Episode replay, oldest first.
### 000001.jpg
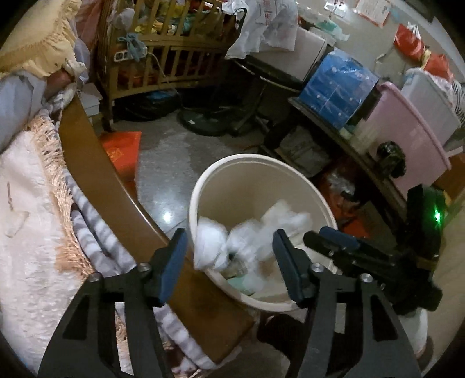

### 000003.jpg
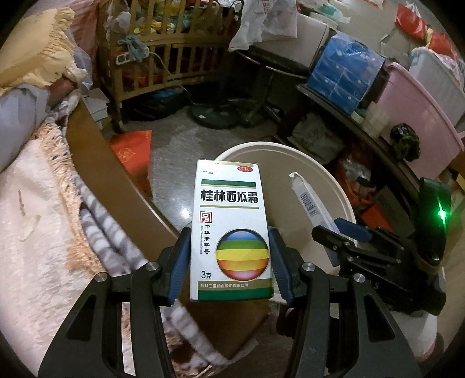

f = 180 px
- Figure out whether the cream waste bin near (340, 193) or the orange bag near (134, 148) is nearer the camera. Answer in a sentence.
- Weighing the orange bag near (134, 148) against the cream waste bin near (340, 193) for camera distance, the nearer is the cream waste bin.
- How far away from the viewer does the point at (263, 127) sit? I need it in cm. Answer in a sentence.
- The picture puts the point at (263, 127) at a depth of 120.8 centimetres.
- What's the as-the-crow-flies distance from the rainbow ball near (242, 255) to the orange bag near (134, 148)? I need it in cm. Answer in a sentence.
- From the rainbow ball near (242, 255) to the orange bag near (134, 148) it is 76.0 centimetres.
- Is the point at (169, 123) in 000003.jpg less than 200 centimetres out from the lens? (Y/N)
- Y
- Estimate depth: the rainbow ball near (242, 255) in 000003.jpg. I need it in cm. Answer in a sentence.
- The rainbow ball near (242, 255) in 000003.jpg is at a depth of 10.5 centimetres.
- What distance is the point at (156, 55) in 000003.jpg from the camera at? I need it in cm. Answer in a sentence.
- The z-distance from the camera to the point at (156, 55) in 000003.jpg is 68.1 centimetres.
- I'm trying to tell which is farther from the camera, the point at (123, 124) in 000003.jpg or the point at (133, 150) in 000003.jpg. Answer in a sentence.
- In terms of distance to the camera, between the point at (123, 124) in 000003.jpg and the point at (133, 150) in 000003.jpg the larger belongs to the point at (123, 124) in 000003.jpg.
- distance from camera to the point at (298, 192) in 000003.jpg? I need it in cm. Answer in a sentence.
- The depth at the point at (298, 192) in 000003.jpg is 20.6 centimetres.
